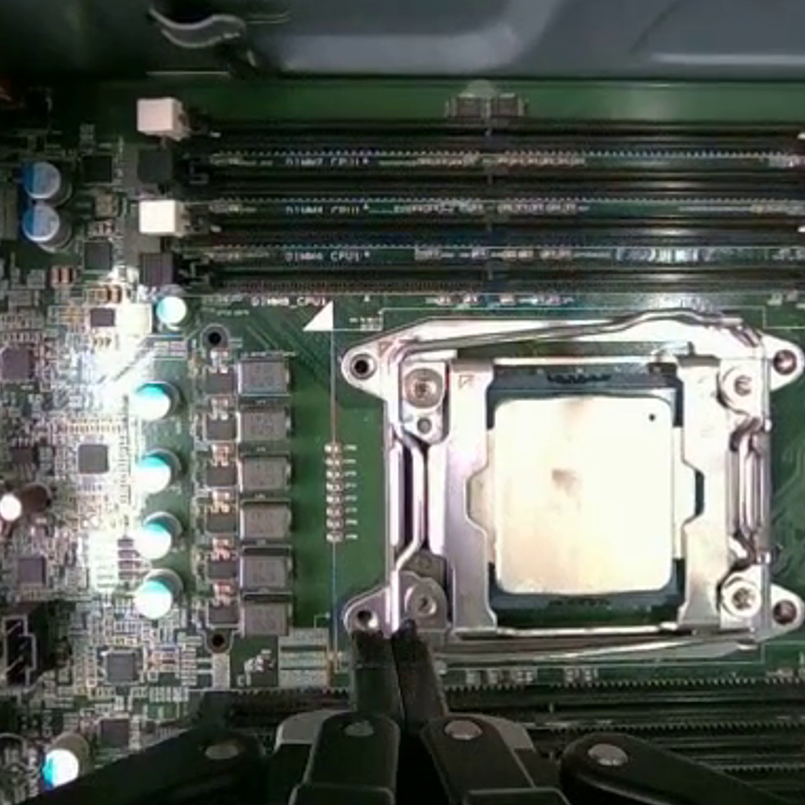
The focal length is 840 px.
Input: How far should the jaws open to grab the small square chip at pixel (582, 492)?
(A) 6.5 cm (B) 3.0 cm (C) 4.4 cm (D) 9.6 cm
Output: C
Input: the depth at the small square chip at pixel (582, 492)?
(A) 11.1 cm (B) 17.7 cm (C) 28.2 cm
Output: B
